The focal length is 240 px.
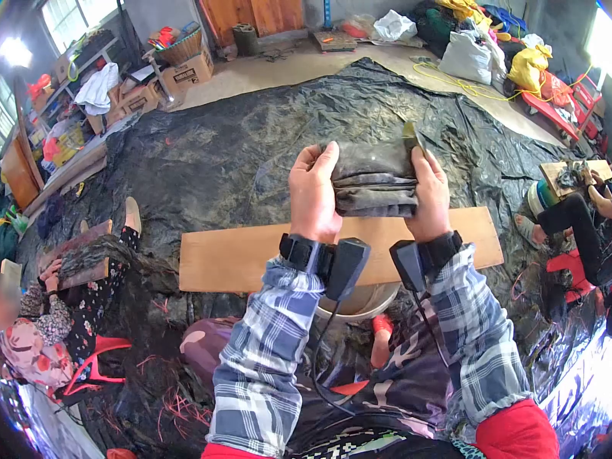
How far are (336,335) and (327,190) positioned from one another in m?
0.73

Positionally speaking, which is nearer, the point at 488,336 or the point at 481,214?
the point at 488,336

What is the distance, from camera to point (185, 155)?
129.6 cm

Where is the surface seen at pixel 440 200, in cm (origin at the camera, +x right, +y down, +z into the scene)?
(16.5, -3.6, 25.6)

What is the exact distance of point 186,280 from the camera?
560mm

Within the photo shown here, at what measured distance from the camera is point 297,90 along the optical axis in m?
1.44

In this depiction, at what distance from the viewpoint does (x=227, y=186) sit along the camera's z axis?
1143 mm

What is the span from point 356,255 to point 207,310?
34.10 inches

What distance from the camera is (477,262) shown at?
49.8 centimetres

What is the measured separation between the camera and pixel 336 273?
0.25 meters

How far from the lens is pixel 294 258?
24.9cm

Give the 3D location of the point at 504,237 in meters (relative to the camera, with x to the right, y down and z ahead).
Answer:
(1.026, 0.045, 0.892)

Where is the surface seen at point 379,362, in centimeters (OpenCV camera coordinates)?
(24.5, 45.4, 68.2)

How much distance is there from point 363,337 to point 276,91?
1.62 m

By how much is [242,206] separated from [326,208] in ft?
2.93

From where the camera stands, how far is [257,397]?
21.6cm

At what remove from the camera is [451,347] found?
26.1 cm

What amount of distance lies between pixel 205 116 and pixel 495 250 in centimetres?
179.1

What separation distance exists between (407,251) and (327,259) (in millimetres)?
102
